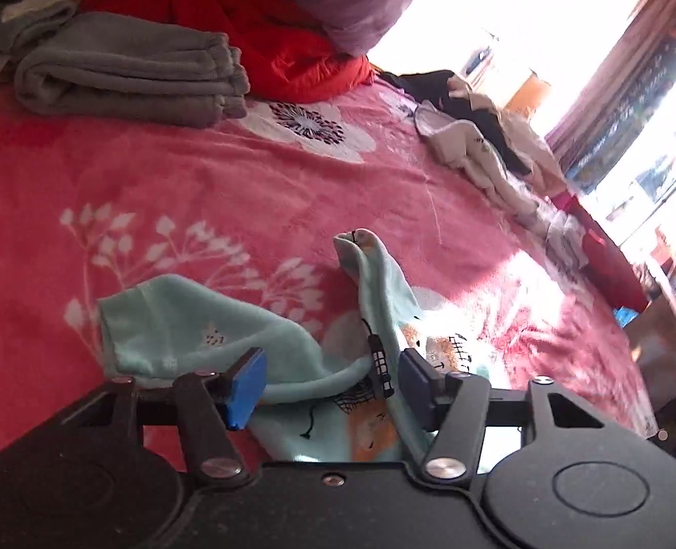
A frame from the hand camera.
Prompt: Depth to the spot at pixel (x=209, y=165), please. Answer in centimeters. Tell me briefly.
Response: The camera sees the spot at pixel (x=209, y=165) at a depth of 33 cm.

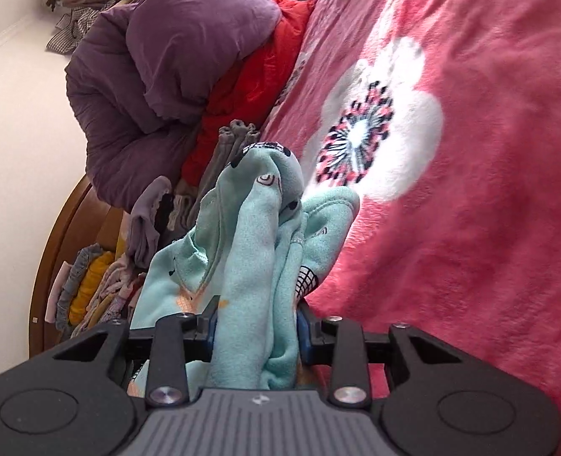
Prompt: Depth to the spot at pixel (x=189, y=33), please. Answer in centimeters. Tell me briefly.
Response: The camera sees the spot at pixel (x=189, y=33) at a depth of 60 cm.

